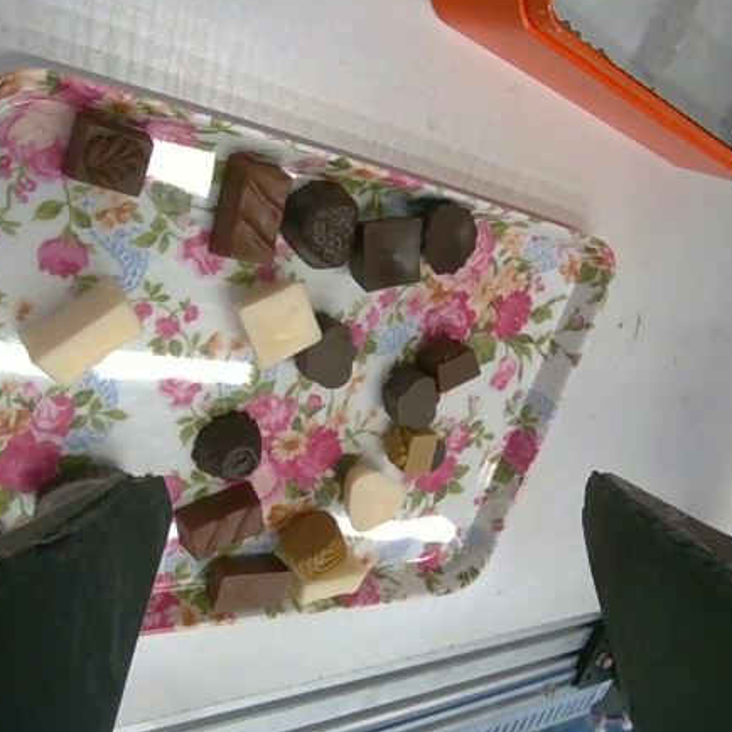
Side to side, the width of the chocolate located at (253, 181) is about 2.2 cm.
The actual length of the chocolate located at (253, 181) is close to 3.5 cm.
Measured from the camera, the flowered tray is 23.6 cm away.
